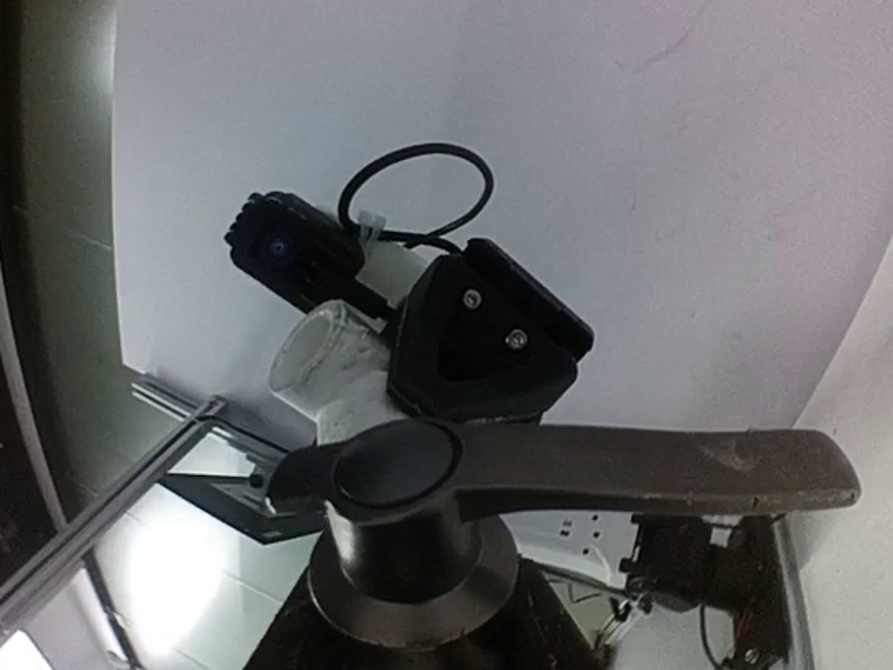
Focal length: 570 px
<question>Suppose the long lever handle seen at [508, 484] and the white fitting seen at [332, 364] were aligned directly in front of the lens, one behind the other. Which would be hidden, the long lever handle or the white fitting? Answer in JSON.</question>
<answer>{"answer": "the white fitting"}</answer>
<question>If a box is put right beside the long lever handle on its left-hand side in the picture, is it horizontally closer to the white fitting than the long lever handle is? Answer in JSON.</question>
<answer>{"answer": "yes"}</answer>
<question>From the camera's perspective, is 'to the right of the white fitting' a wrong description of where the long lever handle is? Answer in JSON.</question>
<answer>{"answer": "no"}</answer>
